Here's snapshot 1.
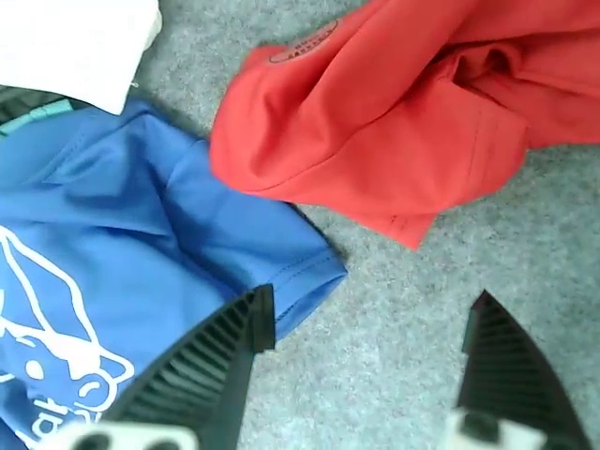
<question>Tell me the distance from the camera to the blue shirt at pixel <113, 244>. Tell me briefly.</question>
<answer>It's 19cm away.</answer>
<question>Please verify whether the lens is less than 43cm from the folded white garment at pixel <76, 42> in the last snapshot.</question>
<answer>yes</answer>
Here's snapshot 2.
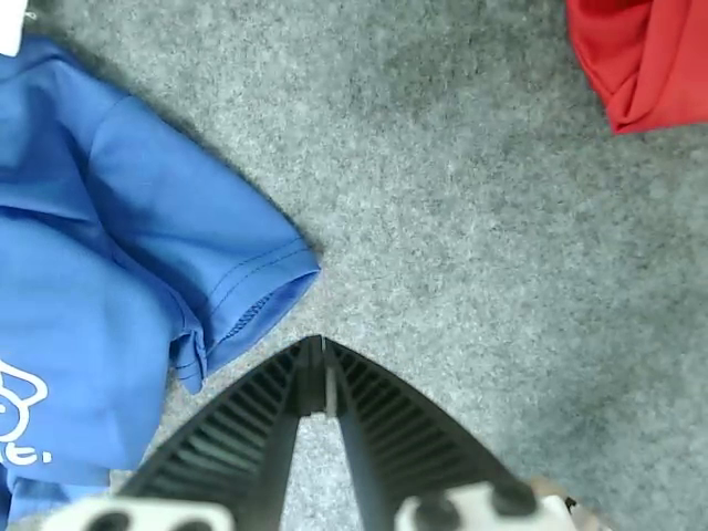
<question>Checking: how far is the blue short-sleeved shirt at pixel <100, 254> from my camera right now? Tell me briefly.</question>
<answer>It's about 19cm away.</answer>
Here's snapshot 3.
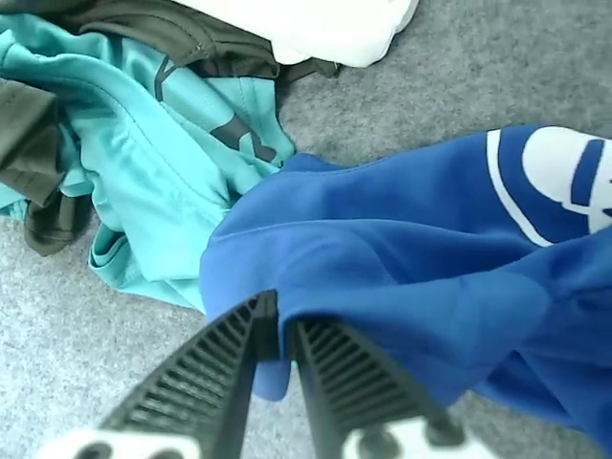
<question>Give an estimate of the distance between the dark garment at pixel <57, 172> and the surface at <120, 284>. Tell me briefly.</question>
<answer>That's roughly 7cm.</answer>
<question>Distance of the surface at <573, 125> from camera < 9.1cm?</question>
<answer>no</answer>
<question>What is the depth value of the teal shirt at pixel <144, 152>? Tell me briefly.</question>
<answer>22cm or so.</answer>
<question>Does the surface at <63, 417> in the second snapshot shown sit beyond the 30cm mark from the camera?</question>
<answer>no</answer>
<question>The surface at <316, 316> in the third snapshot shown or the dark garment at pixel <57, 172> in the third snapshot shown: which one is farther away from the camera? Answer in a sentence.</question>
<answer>The dark garment at pixel <57, 172> in the third snapshot shown, it's more distant.</answer>
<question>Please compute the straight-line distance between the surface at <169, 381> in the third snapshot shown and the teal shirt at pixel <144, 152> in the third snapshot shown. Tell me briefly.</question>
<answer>My estimate is 15cm.</answer>
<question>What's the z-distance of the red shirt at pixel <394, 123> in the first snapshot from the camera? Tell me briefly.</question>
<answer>Roughly 19cm.</answer>
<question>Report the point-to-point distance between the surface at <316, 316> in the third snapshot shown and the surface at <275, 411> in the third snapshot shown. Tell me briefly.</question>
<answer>About 15cm.</answer>
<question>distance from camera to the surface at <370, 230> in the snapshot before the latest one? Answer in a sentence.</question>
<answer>The surface at <370, 230> in the snapshot before the latest one sits about 21cm away.</answer>
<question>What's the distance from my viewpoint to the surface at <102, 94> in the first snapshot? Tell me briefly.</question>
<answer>19cm or so.</answer>
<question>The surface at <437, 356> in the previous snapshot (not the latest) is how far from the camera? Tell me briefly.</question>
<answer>It's about 23cm away.</answer>
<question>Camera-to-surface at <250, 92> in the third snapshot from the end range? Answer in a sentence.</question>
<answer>The camera is 18cm from the surface at <250, 92> in the third snapshot from the end.</answer>
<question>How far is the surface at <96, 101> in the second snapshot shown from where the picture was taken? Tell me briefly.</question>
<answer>That's 19cm.</answer>
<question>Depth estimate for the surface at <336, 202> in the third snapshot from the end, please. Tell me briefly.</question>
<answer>Roughly 19cm from the viewpoint.</answer>
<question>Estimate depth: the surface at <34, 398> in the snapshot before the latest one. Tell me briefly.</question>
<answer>Depth: 20cm.</answer>
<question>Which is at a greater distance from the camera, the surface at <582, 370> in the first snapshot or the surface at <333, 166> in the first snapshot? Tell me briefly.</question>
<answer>The surface at <582, 370> in the first snapshot, I'd say.</answer>
